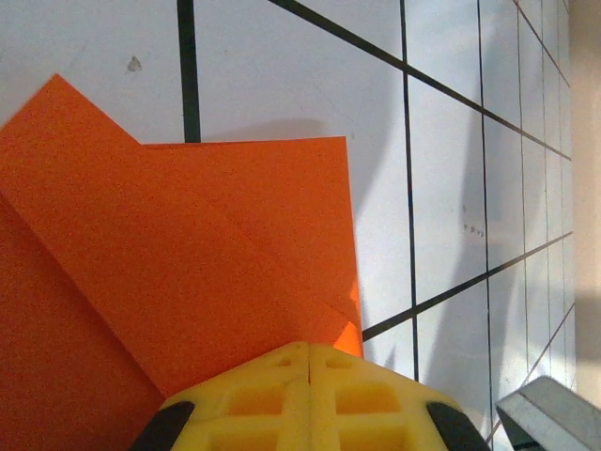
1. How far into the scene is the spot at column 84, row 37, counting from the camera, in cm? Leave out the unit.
6.4
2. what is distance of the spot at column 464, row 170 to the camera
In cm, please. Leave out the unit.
19.9
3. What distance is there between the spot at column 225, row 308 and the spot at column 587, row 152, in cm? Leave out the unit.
63.2
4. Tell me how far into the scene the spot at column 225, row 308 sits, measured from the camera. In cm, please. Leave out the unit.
8.4
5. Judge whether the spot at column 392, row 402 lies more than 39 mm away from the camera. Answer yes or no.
yes
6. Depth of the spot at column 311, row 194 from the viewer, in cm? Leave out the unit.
10.4
